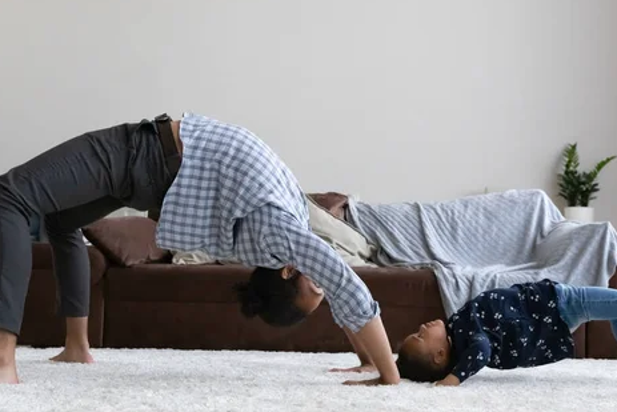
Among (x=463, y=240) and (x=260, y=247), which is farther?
(x=463, y=240)

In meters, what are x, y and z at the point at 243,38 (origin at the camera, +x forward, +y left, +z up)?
(6.53, 0.42, 1.09)

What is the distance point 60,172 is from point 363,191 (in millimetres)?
4005

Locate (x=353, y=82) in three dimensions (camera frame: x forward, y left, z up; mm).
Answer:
(6501, -293, 802)

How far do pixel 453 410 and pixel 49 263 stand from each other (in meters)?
2.39

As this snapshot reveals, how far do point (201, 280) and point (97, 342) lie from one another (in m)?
0.48

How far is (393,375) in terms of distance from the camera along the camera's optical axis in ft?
8.46

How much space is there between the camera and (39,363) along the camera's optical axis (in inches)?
122

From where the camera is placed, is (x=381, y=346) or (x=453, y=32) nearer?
(x=381, y=346)

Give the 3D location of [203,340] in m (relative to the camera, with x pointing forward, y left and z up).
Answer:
(4.06, 0.42, -0.54)

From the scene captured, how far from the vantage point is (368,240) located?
4.68 meters

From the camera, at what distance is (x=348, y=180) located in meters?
6.45

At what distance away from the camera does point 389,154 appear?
21.2ft

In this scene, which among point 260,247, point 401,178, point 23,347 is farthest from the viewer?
point 401,178

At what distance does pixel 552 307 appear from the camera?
2875mm

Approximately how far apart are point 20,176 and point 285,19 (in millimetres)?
4201

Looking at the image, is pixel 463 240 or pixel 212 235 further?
pixel 463 240

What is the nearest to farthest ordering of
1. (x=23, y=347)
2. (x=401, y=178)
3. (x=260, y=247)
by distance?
(x=260, y=247) < (x=23, y=347) < (x=401, y=178)

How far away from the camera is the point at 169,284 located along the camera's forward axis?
4069 mm

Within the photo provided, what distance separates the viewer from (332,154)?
21.2 ft

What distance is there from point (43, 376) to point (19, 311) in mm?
296

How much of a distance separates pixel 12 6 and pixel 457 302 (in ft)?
13.2

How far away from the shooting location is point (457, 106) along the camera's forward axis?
648 cm
